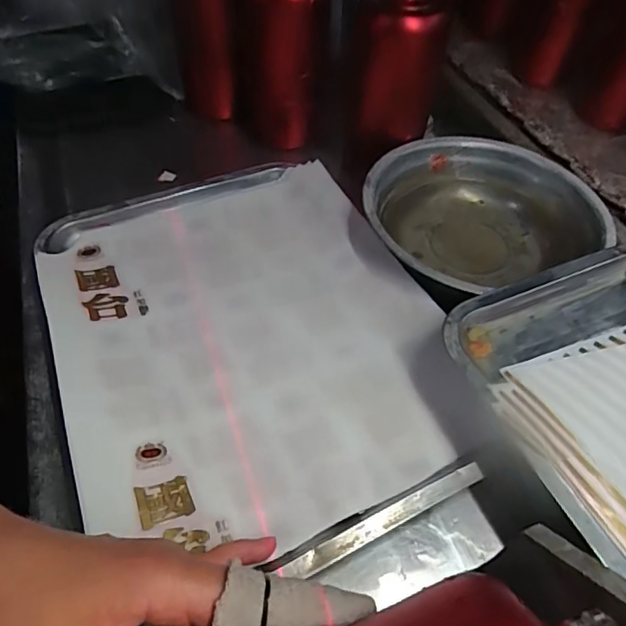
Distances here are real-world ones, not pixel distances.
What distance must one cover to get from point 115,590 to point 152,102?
0.51 meters

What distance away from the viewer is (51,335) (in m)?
0.36

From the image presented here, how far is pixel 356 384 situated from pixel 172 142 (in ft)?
1.24

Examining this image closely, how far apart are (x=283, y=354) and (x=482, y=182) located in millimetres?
269

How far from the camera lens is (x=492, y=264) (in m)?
0.45

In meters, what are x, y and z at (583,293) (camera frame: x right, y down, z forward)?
(0.197, -0.014, 0.377)

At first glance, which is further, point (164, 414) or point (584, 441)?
point (164, 414)

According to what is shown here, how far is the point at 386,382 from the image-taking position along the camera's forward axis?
0.38m

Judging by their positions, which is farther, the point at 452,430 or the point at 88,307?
the point at 88,307

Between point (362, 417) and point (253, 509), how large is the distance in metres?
0.09

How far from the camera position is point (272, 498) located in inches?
12.47

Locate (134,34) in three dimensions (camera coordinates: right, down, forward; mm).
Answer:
(-211, -328, 601)

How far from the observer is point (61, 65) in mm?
563

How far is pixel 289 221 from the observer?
1.507 ft

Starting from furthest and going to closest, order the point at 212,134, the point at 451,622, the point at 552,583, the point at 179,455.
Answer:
the point at 212,134 → the point at 179,455 → the point at 552,583 → the point at 451,622

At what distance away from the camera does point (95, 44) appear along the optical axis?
0.55m

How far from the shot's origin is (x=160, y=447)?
0.33 meters

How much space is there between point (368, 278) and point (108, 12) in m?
0.44

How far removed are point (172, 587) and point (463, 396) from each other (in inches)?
8.89

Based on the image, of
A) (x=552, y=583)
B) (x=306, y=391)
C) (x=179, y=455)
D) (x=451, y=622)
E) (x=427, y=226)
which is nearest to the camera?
(x=451, y=622)

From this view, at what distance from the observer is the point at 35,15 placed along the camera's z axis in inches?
22.61

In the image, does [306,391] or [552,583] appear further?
[306,391]

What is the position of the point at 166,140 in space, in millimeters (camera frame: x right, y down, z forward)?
(-167, -196, 583)
